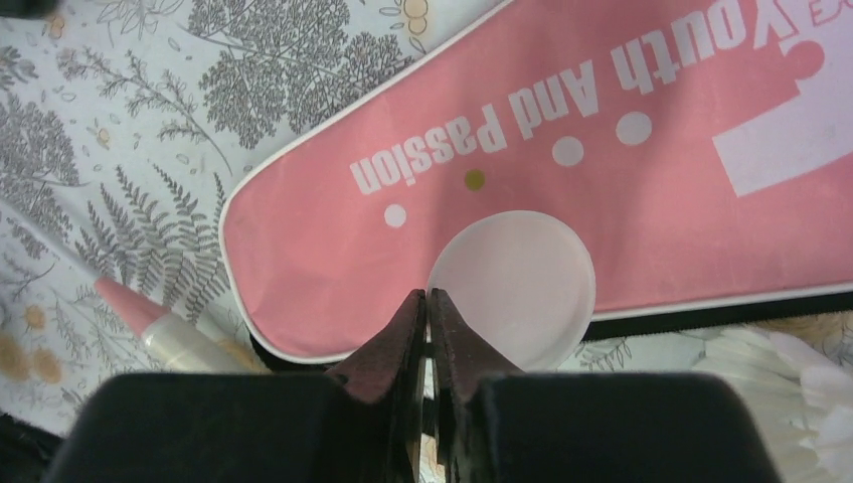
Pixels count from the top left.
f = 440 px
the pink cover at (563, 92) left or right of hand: right
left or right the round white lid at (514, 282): right
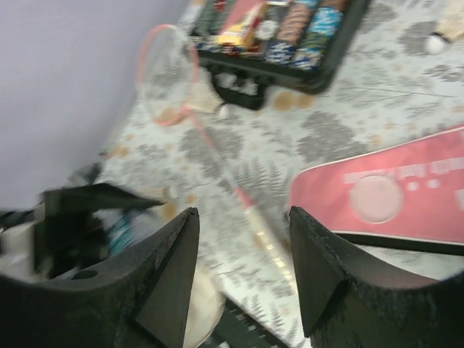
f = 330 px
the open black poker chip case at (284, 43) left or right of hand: right
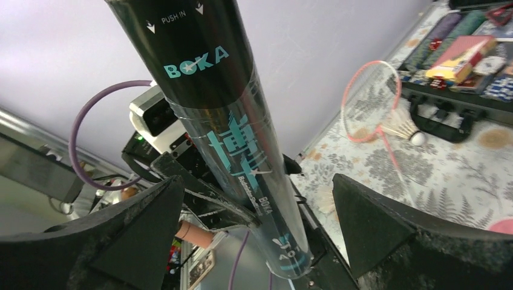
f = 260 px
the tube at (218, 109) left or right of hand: left
